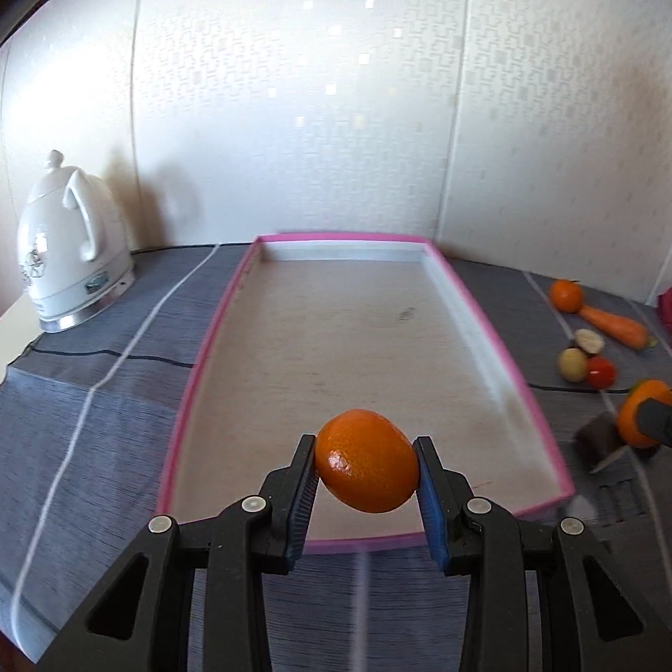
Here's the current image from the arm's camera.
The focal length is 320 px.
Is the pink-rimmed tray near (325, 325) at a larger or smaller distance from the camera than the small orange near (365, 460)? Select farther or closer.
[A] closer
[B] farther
[B] farther
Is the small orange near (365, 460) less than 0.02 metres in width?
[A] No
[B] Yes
[A] No
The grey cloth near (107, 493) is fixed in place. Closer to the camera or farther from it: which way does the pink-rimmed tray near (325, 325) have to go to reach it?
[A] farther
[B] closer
[B] closer
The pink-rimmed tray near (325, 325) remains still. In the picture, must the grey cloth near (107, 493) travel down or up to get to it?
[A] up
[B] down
[A] up
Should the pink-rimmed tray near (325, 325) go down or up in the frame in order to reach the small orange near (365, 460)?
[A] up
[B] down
[B] down
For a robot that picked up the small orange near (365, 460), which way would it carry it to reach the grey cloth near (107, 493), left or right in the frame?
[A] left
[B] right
[A] left
